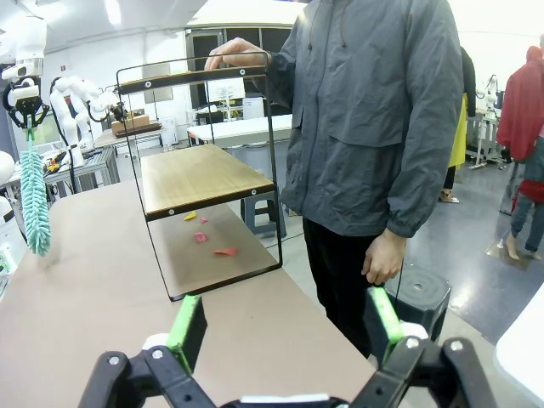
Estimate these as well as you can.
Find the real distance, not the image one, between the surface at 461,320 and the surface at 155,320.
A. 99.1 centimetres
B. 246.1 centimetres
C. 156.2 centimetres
C. 156.2 centimetres
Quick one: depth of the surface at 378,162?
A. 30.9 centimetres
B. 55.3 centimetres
B. 55.3 centimetres
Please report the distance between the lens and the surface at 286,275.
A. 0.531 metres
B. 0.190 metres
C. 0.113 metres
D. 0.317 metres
A. 0.531 metres
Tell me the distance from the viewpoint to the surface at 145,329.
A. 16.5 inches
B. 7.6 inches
A. 16.5 inches
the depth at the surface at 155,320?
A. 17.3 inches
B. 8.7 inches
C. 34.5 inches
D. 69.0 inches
A. 17.3 inches
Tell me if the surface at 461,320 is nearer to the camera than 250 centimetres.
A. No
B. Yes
B. Yes
